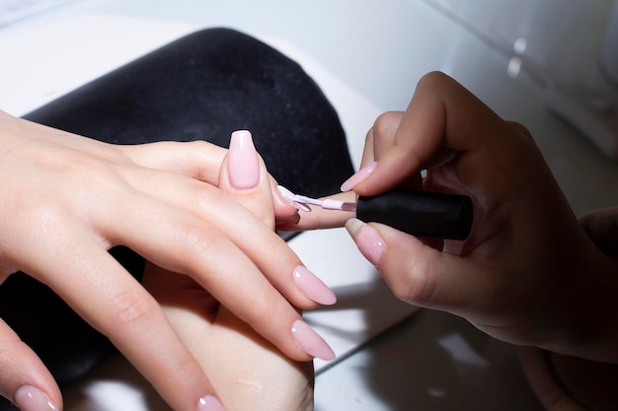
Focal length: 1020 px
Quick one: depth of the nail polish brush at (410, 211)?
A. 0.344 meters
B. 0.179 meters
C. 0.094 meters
A. 0.344 meters
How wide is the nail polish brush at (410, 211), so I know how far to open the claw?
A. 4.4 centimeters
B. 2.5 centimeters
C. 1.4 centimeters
C. 1.4 centimeters
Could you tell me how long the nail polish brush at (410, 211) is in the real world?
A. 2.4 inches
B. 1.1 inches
A. 2.4 inches
